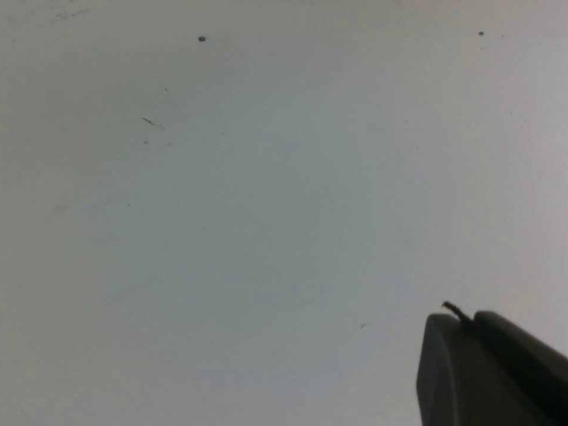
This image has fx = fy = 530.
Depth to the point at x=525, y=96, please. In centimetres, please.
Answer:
Roughly 35.3 cm from the viewpoint.
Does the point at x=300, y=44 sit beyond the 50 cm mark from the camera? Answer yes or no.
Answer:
no
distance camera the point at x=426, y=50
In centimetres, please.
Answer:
Approximately 35.2 cm.
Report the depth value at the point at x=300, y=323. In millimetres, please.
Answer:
Somewhere near 323 mm.
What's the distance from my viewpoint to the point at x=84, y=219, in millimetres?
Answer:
I'd estimate 320 mm.
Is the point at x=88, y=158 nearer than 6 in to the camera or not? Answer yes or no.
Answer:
no
